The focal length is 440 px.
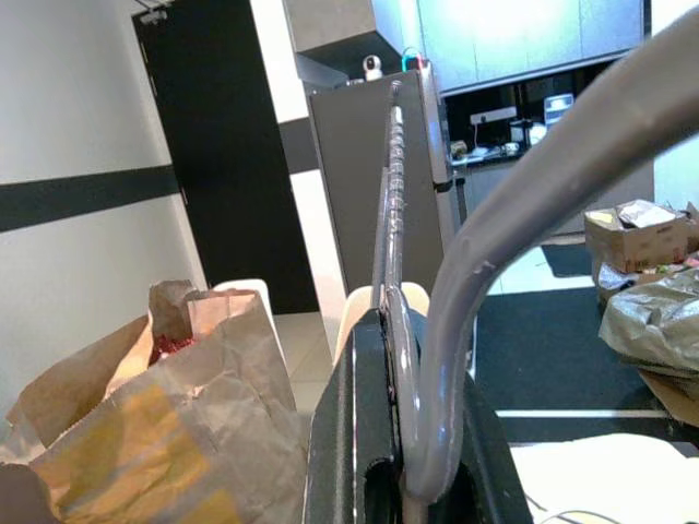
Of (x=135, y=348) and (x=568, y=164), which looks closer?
(x=568, y=164)

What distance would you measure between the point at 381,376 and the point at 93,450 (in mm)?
310

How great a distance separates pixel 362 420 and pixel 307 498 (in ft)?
0.04

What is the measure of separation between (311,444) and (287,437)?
0.38 metres

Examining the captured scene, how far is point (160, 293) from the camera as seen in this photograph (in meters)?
0.47

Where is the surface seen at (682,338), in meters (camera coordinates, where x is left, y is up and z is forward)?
(-1.050, -0.266, 1.384)

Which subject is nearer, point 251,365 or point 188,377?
point 188,377

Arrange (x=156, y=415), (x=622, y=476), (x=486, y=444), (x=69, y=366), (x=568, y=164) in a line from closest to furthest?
(x=568, y=164) → (x=486, y=444) → (x=156, y=415) → (x=69, y=366) → (x=622, y=476)

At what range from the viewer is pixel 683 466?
45.2cm

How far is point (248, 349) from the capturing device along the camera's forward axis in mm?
411

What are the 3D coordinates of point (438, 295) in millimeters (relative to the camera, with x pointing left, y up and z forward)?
(-11, -5, 55)

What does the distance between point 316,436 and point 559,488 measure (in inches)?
19.21

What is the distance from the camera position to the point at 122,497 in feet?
1.01

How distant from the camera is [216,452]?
1.149 ft

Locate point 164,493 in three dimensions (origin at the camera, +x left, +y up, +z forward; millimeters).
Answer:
(135, -175, 322)

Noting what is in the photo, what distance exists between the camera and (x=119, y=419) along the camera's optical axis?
315mm

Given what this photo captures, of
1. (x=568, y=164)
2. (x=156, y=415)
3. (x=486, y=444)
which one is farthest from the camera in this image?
(x=156, y=415)

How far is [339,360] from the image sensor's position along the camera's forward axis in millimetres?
81

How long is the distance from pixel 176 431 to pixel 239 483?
0.232 feet

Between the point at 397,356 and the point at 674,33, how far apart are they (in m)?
0.06

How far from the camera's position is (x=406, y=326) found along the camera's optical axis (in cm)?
8.1

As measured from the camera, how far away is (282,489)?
391 mm
